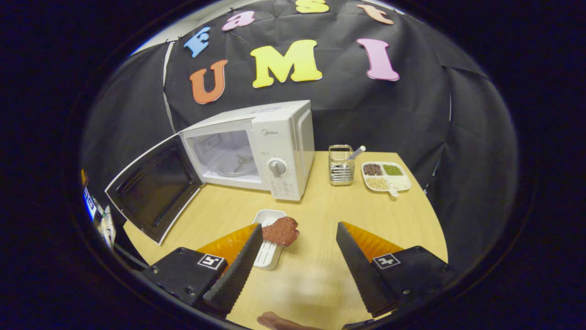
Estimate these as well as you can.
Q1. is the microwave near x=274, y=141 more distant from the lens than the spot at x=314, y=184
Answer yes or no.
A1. No.

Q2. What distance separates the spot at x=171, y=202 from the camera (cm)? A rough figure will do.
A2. I'd say 34 centimeters.

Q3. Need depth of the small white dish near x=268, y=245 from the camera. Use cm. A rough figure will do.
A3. About 24 centimeters from the camera.

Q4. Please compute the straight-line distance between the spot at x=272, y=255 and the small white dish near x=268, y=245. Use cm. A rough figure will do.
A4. Estimated: 3 centimeters.

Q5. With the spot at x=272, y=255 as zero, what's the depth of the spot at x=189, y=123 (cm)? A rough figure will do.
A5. 52 centimeters farther.

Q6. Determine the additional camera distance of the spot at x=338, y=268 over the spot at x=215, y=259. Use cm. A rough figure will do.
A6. 14 centimeters farther.

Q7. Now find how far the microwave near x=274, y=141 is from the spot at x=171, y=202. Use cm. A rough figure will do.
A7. Close to 41 centimeters.

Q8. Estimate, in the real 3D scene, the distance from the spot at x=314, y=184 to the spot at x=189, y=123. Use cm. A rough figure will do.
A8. Somewhere around 89 centimeters.

